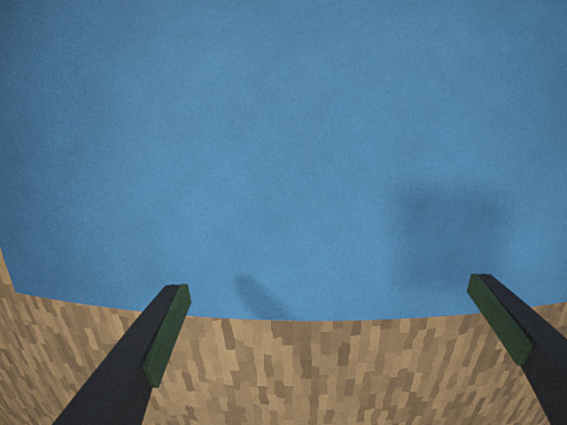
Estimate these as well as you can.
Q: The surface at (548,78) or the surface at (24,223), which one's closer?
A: surface at (548,78)
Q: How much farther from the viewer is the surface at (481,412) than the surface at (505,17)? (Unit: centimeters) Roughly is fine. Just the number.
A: 97
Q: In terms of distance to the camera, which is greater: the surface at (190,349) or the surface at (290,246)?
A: surface at (190,349)
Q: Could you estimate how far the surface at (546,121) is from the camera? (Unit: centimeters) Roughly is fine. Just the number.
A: 10
